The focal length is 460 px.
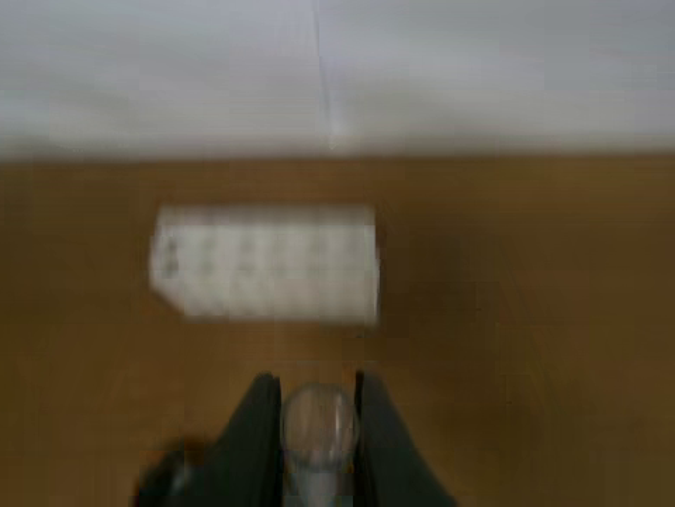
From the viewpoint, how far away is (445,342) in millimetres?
397

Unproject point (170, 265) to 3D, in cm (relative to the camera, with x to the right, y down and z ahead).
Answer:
(-13.4, 1.0, 36.3)

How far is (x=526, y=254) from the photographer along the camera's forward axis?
0.427 metres

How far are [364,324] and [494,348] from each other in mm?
111

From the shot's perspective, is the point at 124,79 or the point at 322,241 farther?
the point at 124,79

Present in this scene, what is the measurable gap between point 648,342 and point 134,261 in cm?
47.3

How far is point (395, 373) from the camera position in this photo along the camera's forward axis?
0.388 m

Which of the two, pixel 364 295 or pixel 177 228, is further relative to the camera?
pixel 364 295

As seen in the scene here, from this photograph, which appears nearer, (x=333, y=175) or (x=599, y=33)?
(x=599, y=33)

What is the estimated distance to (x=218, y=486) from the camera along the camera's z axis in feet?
0.202

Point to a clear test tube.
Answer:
(318, 431)

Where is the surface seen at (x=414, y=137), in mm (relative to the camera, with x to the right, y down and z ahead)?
(81, -124, 495)

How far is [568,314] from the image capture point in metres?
0.399

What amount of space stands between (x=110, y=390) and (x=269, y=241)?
0.206 m

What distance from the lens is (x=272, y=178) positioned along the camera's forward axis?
0.488 m

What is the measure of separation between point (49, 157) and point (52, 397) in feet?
0.949

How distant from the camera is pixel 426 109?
45.7cm

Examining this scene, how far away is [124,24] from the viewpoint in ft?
1.256
